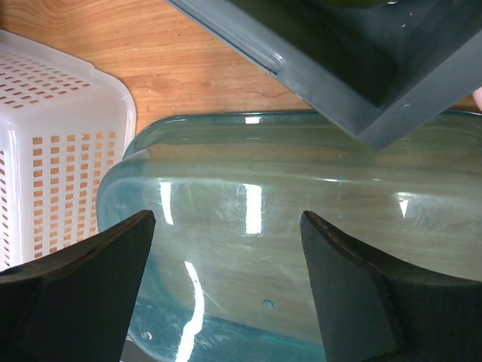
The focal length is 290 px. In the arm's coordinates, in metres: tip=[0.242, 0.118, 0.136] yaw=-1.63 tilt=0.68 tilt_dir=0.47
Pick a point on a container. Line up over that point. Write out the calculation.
Container: pixel (228, 182)
Spot straight below the gripper: (253, 192)
Gap right in the image ≈ -0.017 m
Gap up in the image ≈ 0.005 m
Image right, in the arm's axes = (cos(yaw), sin(yaw)) = (cos(-1.63), sin(-1.63)) = (-0.059, -0.998)
Image up, in the arm's axes = (-sin(yaw), cos(yaw)) = (0.998, -0.059)
Move = gap right × image right + gap up × image up = -0.017 × (-0.059, -0.998) + 0.005 × (0.998, -0.059) = (0.006, 0.017) m
New position = tip + move = (0.242, 0.118) + (0.006, 0.017) = (0.248, 0.135) m
Length of the move = √(0.006² + 0.017²) = 0.018 m
Lined up to begin with (within 0.02 m)? 0.018 < 0.02, so yes
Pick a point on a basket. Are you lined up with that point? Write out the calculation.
Basket: pixel (68, 113)
Spot straight below the gripper: (253, 192)
Gap right in the image ≈ -0.196 m
Gap up in the image ≈ 0.041 m
Image right, in the arm's axes = (cos(yaw), sin(yaw)) = (cos(-1.63), sin(-1.63)) = (-0.059, -0.998)
Image up, in the arm's axes = (-sin(yaw), cos(yaw)) = (0.998, -0.059)
Move = gap right × image right + gap up × image up = -0.196 × (-0.059, -0.998) + 0.041 × (0.998, -0.059) = (0.052, 0.193) m
New position = tip + move = (0.242, 0.118) + (0.052, 0.193) = (0.294, 0.311) m
Length of the move = √(0.052² + 0.193²) = 0.200 m
Lined up (within 0.02 m)? 0.200 ≥ 0.02, so no
